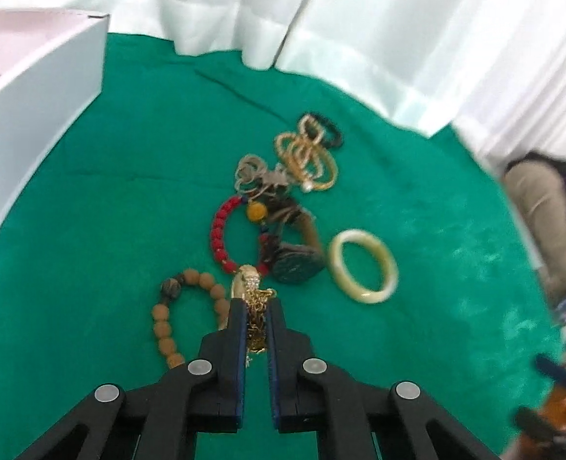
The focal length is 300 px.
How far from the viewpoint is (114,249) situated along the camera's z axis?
19.1cm

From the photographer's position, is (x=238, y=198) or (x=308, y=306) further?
(x=238, y=198)

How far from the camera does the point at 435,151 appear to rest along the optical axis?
0.598 metres

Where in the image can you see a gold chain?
(254, 322)

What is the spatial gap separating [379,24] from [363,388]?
59.8 cm

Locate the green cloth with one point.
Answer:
(85, 225)

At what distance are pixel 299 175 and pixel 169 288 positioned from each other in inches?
7.45

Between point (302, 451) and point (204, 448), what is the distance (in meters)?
0.066

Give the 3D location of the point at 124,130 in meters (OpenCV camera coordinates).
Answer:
(-0.157, -0.101, 0.260)

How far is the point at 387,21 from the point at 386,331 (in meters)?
0.532

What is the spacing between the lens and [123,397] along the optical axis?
0.060m

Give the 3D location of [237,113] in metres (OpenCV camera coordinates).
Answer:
(-0.055, -0.146, 0.355)

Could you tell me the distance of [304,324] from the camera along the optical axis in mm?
225

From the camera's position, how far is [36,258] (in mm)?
157

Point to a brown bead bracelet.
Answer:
[183, 313]

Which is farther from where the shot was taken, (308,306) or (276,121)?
(276,121)

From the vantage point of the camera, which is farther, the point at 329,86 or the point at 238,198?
the point at 329,86

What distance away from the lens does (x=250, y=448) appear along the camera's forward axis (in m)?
0.151

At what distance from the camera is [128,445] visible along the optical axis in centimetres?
5.4

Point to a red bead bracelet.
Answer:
(229,227)

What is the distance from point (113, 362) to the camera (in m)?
0.148

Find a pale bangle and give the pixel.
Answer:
(363, 266)
